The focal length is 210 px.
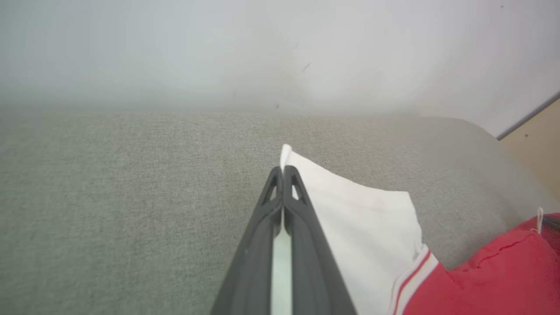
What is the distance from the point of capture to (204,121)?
0.225 metres

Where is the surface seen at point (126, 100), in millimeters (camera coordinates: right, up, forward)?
(-228, 97, 310)

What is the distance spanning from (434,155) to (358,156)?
0.163m

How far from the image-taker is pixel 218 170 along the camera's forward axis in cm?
18.5

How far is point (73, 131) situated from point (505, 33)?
2.716 feet

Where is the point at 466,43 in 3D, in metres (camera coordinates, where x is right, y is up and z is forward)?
(0.421, 0.278, 0.456)

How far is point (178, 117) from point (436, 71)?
58.4cm

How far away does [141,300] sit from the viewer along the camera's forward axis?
112 millimetres

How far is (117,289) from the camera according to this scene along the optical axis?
11.2 cm

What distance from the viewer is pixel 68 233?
12.1cm

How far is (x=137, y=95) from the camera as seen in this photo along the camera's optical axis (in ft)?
1.015

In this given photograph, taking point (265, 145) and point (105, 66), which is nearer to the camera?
point (265, 145)

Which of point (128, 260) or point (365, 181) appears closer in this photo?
point (128, 260)

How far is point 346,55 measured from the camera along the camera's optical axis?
1.253 feet

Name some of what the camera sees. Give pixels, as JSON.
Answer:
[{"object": "white sleeve", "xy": [363, 218]}]

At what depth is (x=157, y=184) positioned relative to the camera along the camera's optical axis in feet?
0.521

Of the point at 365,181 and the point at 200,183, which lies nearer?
the point at 200,183

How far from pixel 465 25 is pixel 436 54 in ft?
0.235
